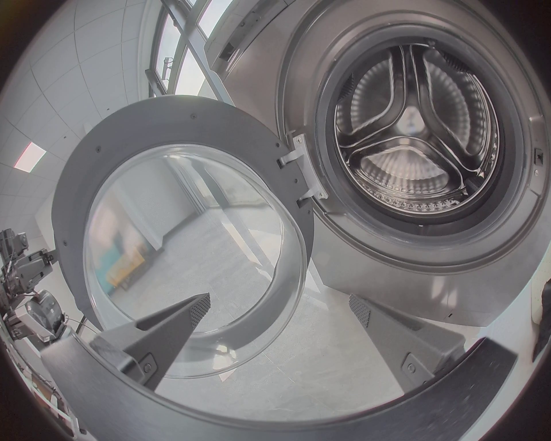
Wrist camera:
How far from the camera would you say pixel x=385, y=237 is? Use m.
0.230
How much distance separates the camera from pixel x=369, y=126? Use m.
0.354
Which is the more distant of pixel x=292, y=341 and pixel x=355, y=329?
pixel x=292, y=341
Can you estimate how far pixel x=369, y=126 is from pixel x=360, y=208? Use m.
0.309
How far into the scene is pixel x=277, y=96, counting from the camera? Use m.
0.198
